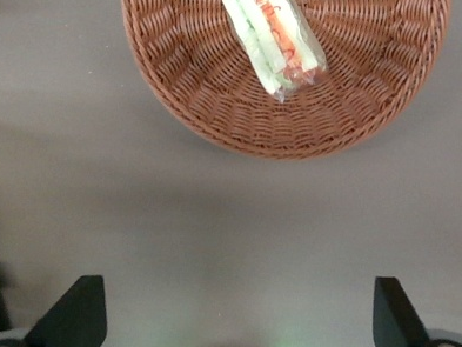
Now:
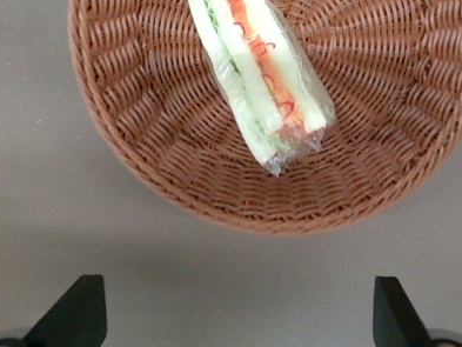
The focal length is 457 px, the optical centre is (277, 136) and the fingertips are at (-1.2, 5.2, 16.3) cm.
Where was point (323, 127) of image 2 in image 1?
[316, 68]
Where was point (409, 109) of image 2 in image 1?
[386, 61]
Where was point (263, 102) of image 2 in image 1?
[272, 49]
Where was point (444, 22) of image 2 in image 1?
out of view
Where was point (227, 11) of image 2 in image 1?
out of view
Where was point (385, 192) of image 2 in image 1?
[365, 125]
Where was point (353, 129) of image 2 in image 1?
[342, 78]
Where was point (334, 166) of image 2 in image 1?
[327, 107]
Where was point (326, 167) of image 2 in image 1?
[320, 108]
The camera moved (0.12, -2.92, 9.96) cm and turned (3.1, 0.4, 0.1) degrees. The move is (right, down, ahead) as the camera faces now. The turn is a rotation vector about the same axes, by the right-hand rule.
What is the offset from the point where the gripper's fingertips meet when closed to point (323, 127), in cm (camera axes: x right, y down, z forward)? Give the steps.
In image 1: (316, 68)
Lens distortion: small
Corrected for the turn = (316, 68) rotated by (-3.1, -0.4, -0.1) degrees = (312, 93)
Parallax in y = 93 - 127 = -34 px
Pixels from centre = 93 - 136 = -43 px
Depth = (focal length * move down - pixels from centre * move ahead) / parallax = (457 * (-2.92) - (-43) * 9.96) / (-34) = (-1334.44 - (-428.28)) / (-34) = -906.16 / (-34) = 26.7 cm
Right of the camera = (x - centre x) * depth / focal length = (323 - 277) * 26.7 / 457 = 2.7 cm
Down from the camera = (y - centre y) * depth / focal length = (127 - 136) * 26.7 / 457 = -0.5 cm
Offset = (right, down, depth) - fingertips = (2.7, -0.5, 26.7) - (-1.2, 5.2, 16.3) = (3.9, -5.7, 10.4) cm
Between the fingers? no
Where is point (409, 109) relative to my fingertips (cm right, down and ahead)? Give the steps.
In image 1: (386, 61)
Lens distortion: small
Corrected for the turn = (386, 61) rotated by (-3.1, -0.4, -0.1) degrees = (382, 86)
Parallax in x = 382 - 409 = -27 px
Pixels from centre = 382 - 277 = 105 px
Depth = (focal length * move right - pixels from centre * move ahead) / parallax = (457 * 0.12 - 105 * 9.96) / (-27) = (54.84 - 1045.8) / (-27) = -990.96 / (-27) = 36.7 cm
Right of the camera = (x - centre x) * depth / focal length = (409 - 277) * 36.7 / 457 = 10.6 cm
Down from the camera = (y - centre y) * depth / focal length = (109 - 136) * 36.7 / 457 = -2.2 cm
Offset = (right, down, depth) - fingertips = (10.6, -2.2, 36.7) - (-1.2, 5.2, 16.3) = (11.8, -7.4, 20.4) cm
Between the fingers? no
